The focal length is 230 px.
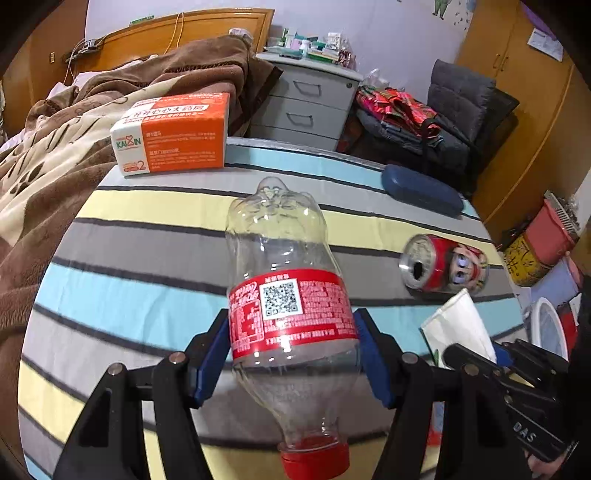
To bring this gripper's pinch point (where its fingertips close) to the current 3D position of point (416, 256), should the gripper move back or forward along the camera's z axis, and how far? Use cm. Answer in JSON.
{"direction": "forward", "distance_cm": 4.1}

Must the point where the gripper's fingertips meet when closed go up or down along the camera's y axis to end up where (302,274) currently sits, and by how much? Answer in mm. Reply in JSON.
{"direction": "up", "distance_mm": 25}

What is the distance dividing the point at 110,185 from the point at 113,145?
0.05 meters

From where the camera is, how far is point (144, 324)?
122 mm

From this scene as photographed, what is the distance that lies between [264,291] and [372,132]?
2.402 feet

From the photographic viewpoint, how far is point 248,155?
25.2 cm

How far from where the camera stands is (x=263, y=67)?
0.57 m

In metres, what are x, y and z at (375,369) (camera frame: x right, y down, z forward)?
(0.033, 0.046, 0.077)

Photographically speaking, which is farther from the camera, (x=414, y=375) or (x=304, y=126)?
(x=304, y=126)

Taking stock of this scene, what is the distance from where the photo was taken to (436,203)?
258 millimetres

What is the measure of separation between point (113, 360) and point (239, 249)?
115 mm

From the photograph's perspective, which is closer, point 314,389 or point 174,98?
point 314,389

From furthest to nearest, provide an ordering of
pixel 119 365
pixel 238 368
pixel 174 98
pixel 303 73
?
pixel 303 73 > pixel 174 98 > pixel 238 368 > pixel 119 365

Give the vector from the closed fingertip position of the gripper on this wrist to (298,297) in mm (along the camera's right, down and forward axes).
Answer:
(3, -17, -37)

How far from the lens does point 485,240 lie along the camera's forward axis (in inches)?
10.54

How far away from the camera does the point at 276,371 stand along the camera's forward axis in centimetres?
8.0

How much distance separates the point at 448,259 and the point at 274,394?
6.19 inches

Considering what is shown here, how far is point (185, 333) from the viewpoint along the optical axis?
126mm

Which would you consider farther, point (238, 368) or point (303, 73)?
point (303, 73)

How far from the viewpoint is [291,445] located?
69 millimetres

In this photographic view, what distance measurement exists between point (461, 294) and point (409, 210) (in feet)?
0.49

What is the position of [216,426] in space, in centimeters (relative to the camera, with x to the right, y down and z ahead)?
(-4.4, 9.9, 9.7)

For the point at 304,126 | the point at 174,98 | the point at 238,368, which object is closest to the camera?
the point at 238,368

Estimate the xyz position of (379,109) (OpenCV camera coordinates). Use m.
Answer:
(0.268, -0.440, 0.556)

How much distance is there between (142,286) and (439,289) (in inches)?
9.03

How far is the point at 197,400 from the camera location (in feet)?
0.20

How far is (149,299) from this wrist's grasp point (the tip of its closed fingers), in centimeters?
9.9
